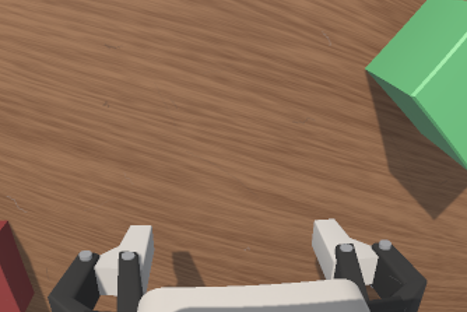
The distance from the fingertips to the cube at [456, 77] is 10.3 cm.
